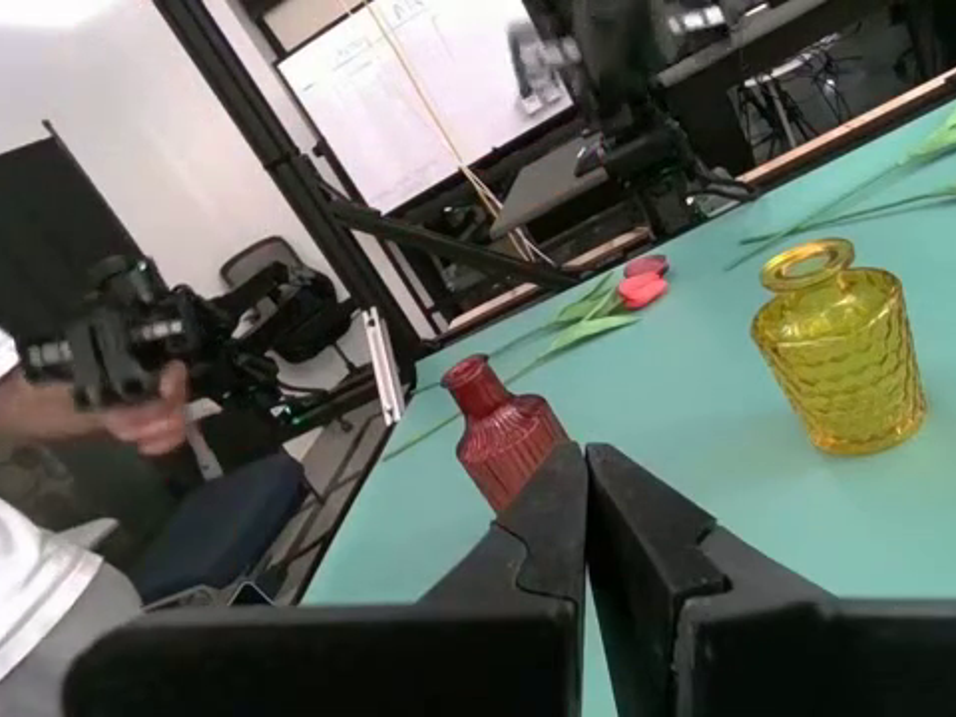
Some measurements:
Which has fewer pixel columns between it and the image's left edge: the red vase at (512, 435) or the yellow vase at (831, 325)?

the red vase

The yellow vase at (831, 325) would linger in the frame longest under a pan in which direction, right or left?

right

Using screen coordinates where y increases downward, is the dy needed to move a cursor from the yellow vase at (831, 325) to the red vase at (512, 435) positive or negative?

positive

